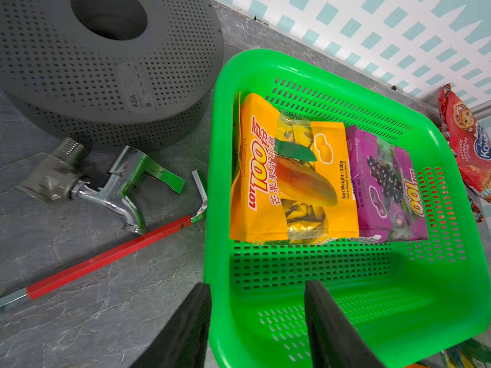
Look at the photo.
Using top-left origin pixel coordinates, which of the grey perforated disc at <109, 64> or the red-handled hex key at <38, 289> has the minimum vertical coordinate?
The grey perforated disc.
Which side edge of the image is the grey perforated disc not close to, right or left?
Right.
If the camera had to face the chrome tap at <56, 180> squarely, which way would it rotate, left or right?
Left.
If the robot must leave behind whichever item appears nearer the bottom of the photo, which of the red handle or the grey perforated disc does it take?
The grey perforated disc.
